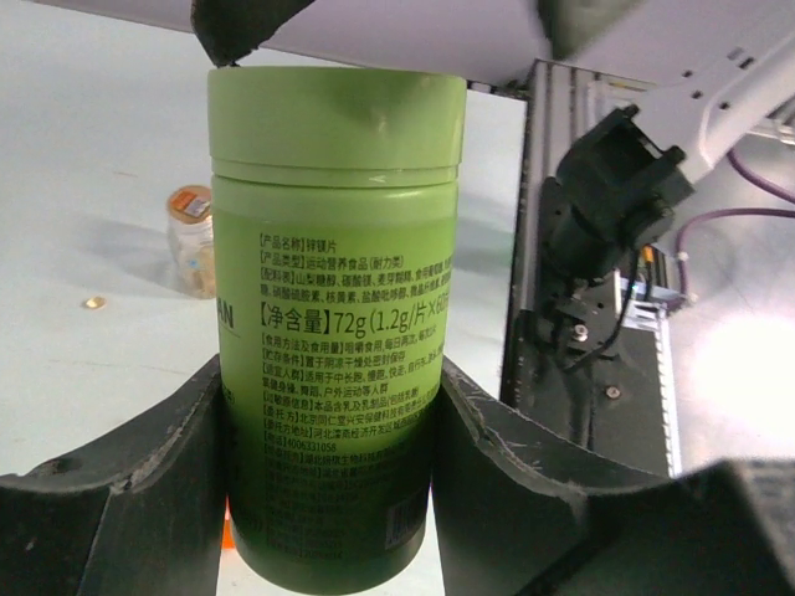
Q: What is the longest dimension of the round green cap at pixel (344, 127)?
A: Around 0.045 meters
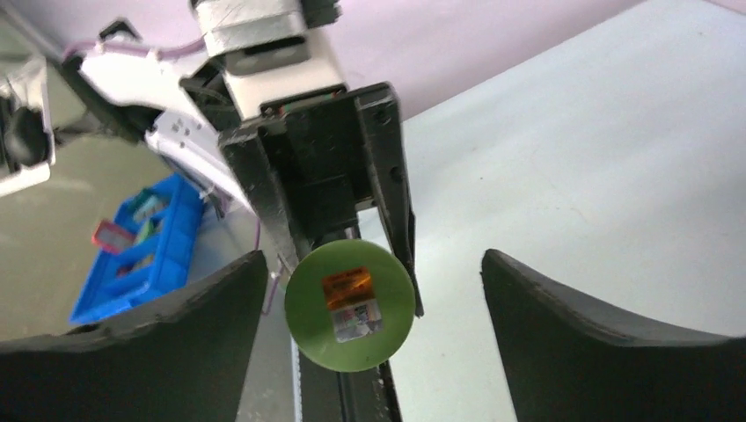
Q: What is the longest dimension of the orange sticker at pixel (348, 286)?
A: Around 0.018 meters
